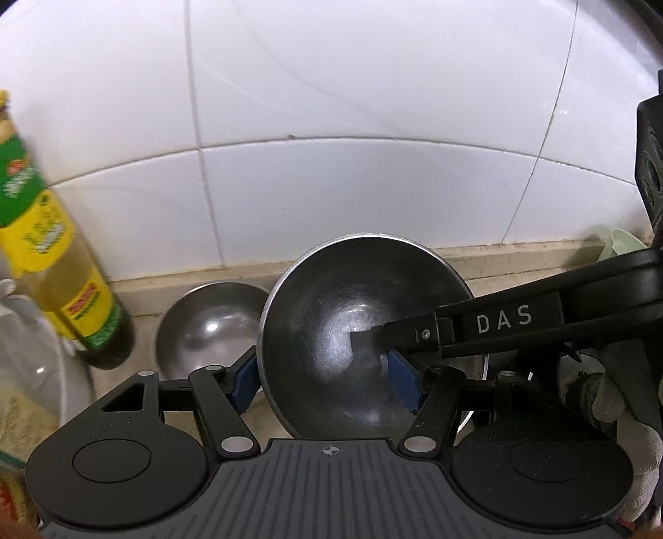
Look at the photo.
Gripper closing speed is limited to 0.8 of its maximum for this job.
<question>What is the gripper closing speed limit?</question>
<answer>The limit is 0.8 of the gripper's maximum closing speed.</answer>
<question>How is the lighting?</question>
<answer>Bright and fairly even</answer>
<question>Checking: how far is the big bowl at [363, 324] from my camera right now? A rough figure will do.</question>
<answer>It's 0.18 m away.</answer>
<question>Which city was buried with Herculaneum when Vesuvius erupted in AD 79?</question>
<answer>Pompeii was buried along with Herculaneum.</answer>
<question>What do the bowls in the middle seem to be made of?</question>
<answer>Shiny metal, likely stainless steel</answer>
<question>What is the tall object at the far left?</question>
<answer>It is a bottle with a green and yellow label.</answer>
